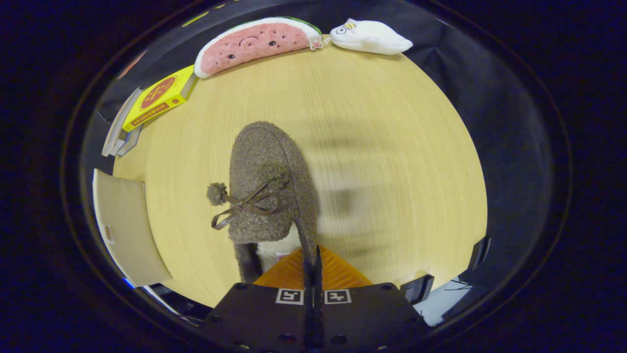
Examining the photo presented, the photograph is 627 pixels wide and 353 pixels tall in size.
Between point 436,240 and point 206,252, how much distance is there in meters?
0.335

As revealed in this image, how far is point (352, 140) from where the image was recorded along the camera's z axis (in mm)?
201

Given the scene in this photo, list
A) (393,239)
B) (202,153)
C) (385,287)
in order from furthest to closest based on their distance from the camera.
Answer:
1. (202,153)
2. (393,239)
3. (385,287)

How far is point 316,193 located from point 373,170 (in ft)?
0.256

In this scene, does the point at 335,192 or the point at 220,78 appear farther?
the point at 220,78

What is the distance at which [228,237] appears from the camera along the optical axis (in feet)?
0.550

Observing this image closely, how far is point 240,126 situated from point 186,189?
143 mm

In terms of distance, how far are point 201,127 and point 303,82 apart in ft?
0.677

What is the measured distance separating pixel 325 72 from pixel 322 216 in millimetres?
290

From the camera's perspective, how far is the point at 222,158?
0.194 meters

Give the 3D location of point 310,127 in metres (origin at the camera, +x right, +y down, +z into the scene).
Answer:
(-0.010, -0.080, 0.205)

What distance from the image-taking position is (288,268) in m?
0.096

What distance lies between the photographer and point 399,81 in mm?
241

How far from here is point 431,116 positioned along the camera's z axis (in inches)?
8.69

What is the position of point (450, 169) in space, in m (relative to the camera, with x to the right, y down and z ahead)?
(0.221, -0.019, 0.193)

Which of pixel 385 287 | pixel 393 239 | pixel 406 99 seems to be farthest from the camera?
pixel 406 99

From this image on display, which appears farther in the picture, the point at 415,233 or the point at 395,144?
the point at 395,144

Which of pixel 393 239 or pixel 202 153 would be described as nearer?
pixel 393 239

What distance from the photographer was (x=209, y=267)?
0.500ft

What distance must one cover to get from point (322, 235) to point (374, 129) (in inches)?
6.97

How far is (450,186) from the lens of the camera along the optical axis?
0.186m

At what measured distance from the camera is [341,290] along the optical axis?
0.206ft

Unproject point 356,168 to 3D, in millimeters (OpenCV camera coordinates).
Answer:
(48, -14, 190)
